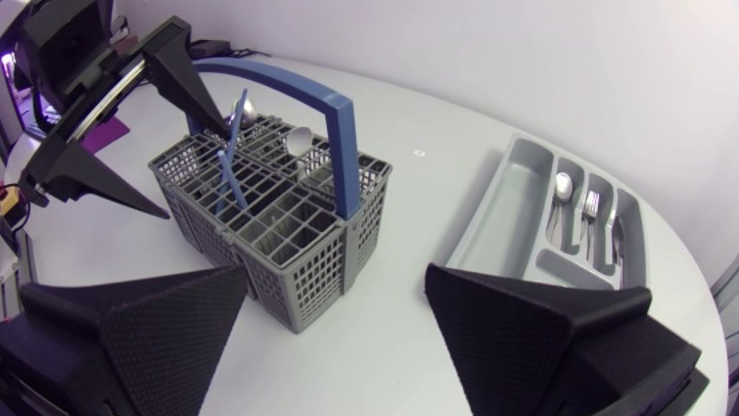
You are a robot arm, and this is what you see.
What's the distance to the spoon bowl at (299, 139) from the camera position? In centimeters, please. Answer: 27.8 cm.
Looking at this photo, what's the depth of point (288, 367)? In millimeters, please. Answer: 247 mm.
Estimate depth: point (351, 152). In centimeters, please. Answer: 19.5 cm.
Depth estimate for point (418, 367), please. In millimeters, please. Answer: 258 mm.
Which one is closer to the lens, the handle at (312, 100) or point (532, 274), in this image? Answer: The handle at (312, 100).
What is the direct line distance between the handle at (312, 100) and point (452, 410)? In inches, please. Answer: 11.0 in.
